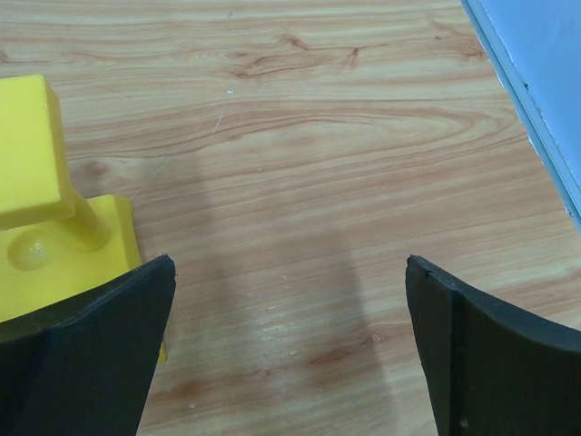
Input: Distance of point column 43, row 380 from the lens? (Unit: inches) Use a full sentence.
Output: The z-distance from the camera to point column 43, row 380 is 3.0 inches.
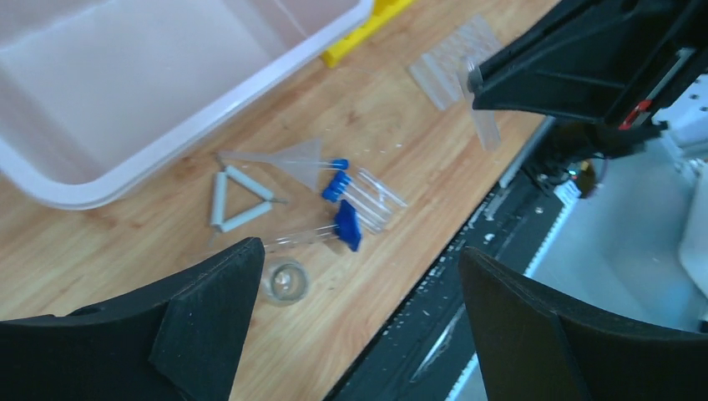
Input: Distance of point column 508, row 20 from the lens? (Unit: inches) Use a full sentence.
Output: The z-distance from the camera to point column 508, row 20 is 23.3 inches.
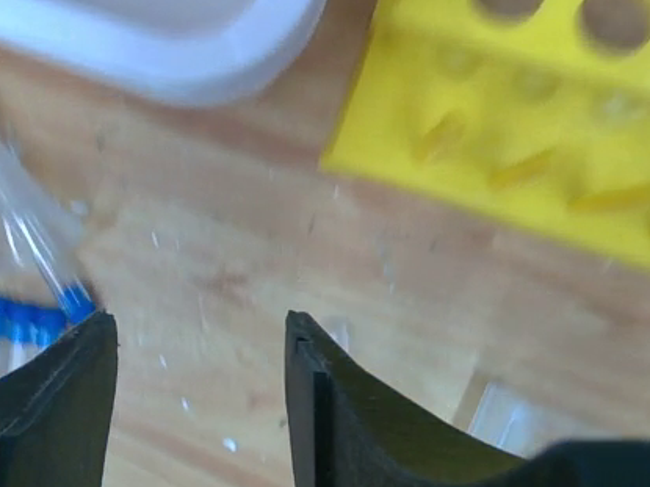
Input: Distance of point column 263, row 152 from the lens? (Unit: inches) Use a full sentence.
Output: The z-distance from the camera to point column 263, row 152 is 11.6 inches.
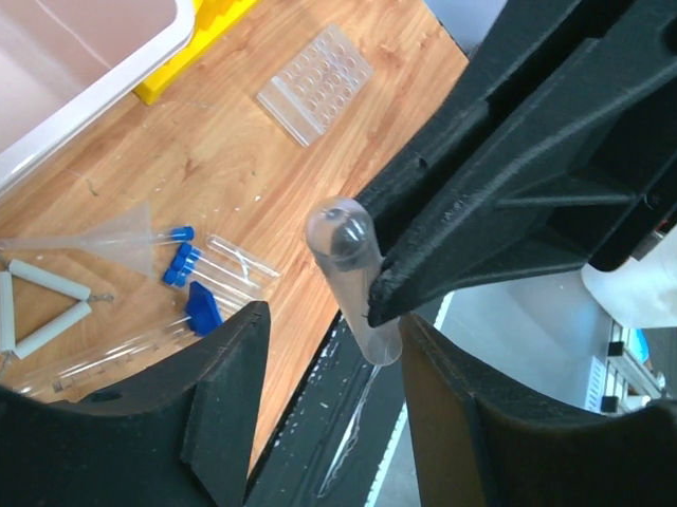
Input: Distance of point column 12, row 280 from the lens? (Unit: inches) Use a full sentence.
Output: The z-distance from the camera to point column 12, row 280 is 12.4 inches.
